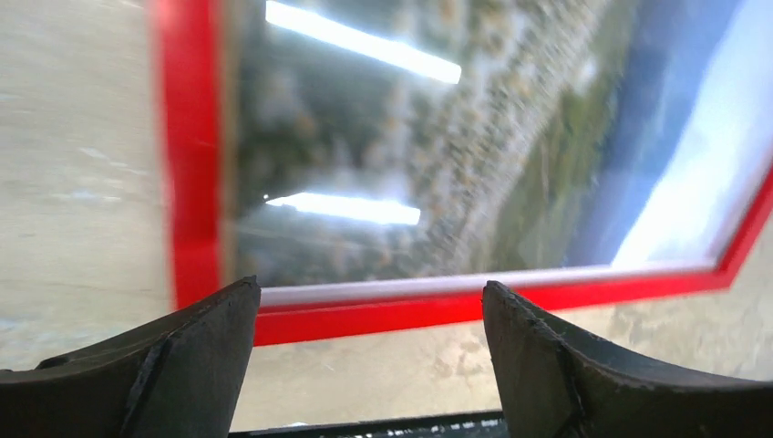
[request] How much lateral travel brings the tool tip in line with the pane near (481,136) in m? Round it.
[reply] 0.06 meters to the right, more or less.
[request] Advance the TCP 0.23 meters along its approach direction: would it remain short of the pane near (481,136)?
[reply] No
